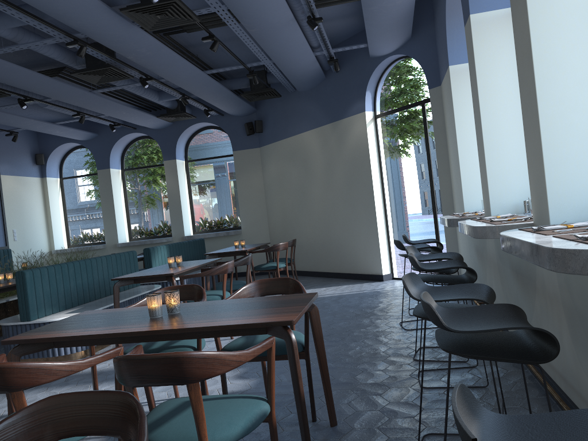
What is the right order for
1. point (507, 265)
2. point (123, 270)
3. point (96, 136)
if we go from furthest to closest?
1. point (96, 136)
2. point (123, 270)
3. point (507, 265)

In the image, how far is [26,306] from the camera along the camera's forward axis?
4952 millimetres

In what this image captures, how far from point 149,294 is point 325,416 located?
126 centimetres

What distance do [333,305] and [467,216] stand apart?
234 centimetres

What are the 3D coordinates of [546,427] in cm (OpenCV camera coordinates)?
(47, 39, 95)

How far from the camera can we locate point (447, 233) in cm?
688

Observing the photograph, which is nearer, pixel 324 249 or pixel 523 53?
pixel 523 53

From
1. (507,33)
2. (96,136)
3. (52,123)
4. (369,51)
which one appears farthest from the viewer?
(96,136)

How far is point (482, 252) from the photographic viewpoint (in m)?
4.89

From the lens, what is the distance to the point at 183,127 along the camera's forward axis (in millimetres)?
11032

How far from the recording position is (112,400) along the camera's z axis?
4.37ft

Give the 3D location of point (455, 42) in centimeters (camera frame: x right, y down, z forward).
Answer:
(181, -200, 572)

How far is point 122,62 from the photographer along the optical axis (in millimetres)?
6778

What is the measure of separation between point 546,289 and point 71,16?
4.84 meters

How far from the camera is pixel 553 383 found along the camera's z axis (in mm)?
2845

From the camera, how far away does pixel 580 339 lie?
237 centimetres

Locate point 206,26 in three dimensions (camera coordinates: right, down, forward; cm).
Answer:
(-117, -259, 679)

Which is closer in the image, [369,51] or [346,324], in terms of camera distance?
[346,324]

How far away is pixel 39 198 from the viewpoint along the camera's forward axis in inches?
456

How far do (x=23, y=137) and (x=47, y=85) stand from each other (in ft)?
15.6

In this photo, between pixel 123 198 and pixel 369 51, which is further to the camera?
pixel 123 198

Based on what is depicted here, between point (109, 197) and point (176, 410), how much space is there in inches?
401

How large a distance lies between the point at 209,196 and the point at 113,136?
98.4 inches
